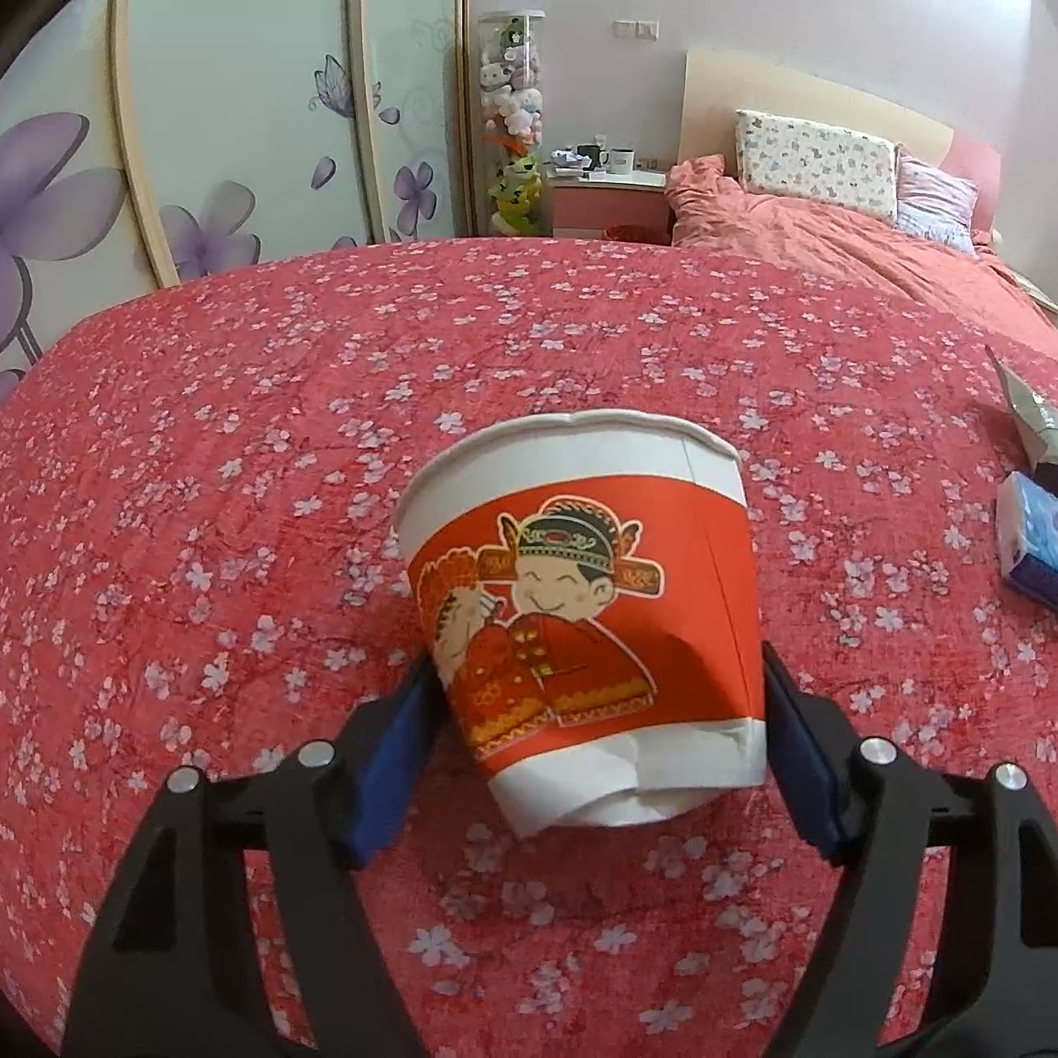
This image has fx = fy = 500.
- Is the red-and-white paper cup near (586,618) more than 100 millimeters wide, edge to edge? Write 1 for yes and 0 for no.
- 0
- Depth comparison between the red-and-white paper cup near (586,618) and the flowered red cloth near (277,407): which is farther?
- The flowered red cloth
